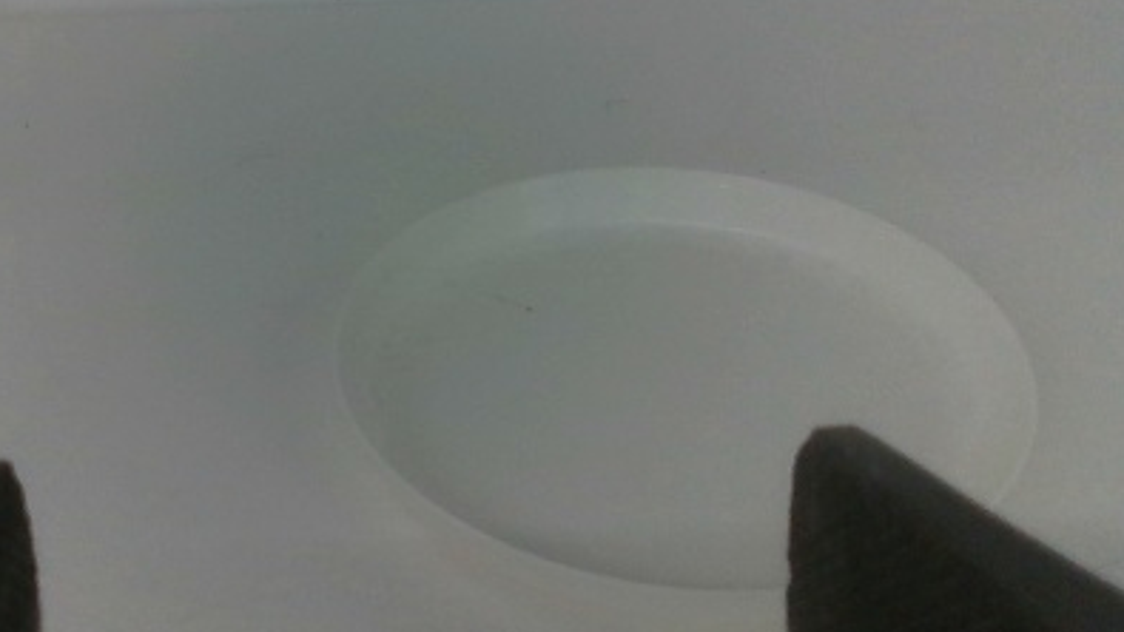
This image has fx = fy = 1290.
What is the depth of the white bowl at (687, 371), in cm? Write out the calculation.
Actual size ≈ 18.8 cm
Edge pixels: (342, 378), (1034, 378)
Size in pixels = 1034 - 342 = 692 px
Distance from the camera = focal length × actual size / size in pixels = 1290 × 18.8 / 692 = 35.0 cm
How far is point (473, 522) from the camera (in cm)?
32.8
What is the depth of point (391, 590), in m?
0.31
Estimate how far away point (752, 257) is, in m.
0.43
